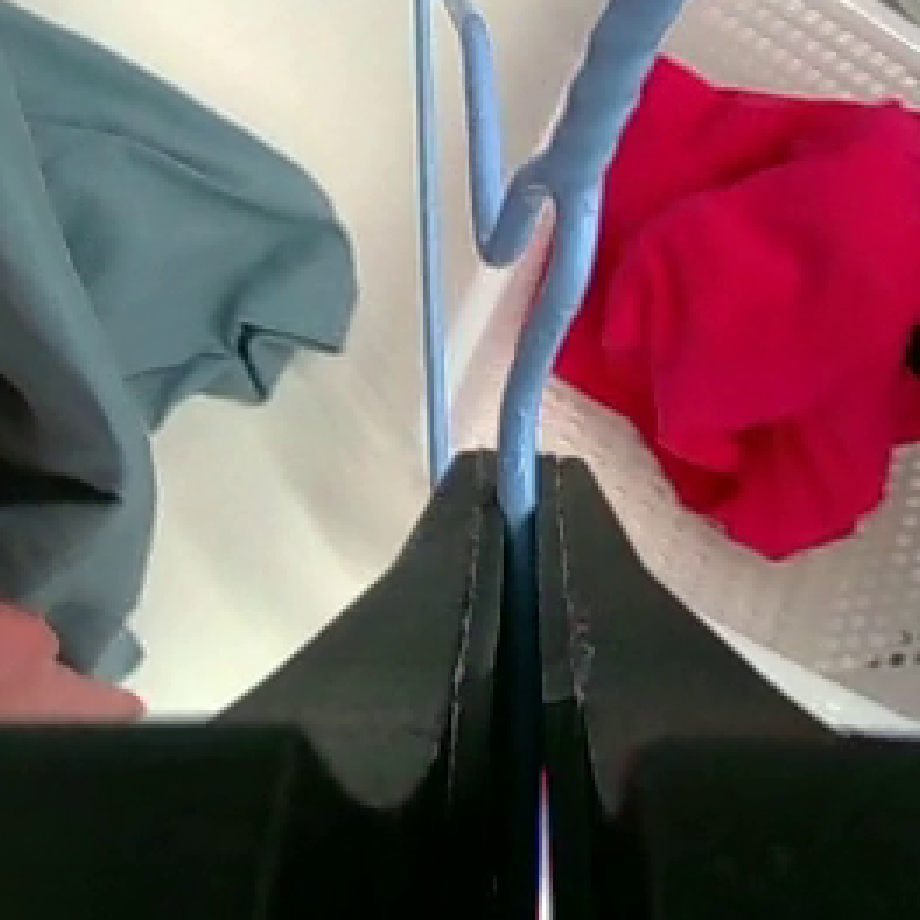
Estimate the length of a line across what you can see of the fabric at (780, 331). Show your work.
Actual size ≈ 20.9 cm
Opposite edges: (729, 532), (839, 102)
Size in the image = √((839 − 729)² + (532 − 102)²) = 444 px
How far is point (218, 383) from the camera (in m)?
0.58
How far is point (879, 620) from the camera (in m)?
0.64
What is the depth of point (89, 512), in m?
0.28
